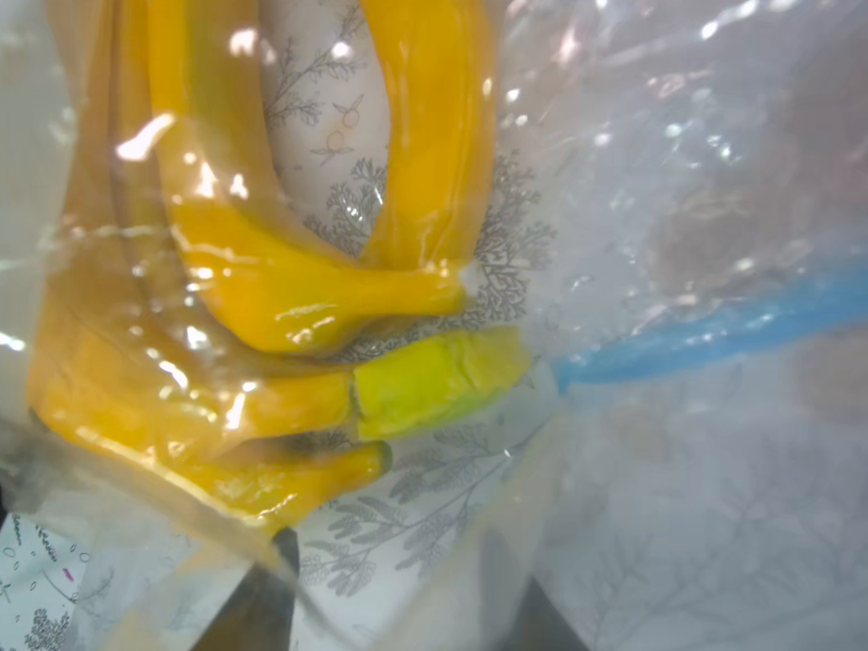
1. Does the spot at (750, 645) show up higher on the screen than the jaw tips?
No.
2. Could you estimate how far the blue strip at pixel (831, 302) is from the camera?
The blue strip at pixel (831, 302) appears at a camera distance of 9.1 cm.
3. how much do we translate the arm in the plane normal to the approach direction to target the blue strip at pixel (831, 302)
In its own frame, the gripper should go toward the blue strip at pixel (831, 302) by 10.6 cm to the right and 5.3 cm up.
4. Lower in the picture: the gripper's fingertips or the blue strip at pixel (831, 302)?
In the picture, the gripper's fingertips appear lower than the blue strip at pixel (831, 302).
